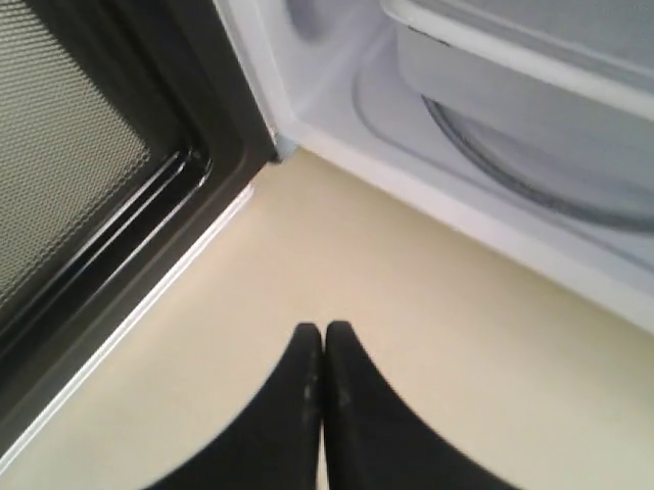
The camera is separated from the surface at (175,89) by 23.1 centimeters.
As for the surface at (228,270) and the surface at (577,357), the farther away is the surface at (228,270).
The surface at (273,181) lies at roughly 33.7 centimeters from the camera.
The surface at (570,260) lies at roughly 23.9 centimeters from the camera.
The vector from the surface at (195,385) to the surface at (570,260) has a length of 20.8 centimeters.
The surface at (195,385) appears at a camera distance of 28.5 centimeters.
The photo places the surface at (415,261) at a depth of 30.0 centimeters.
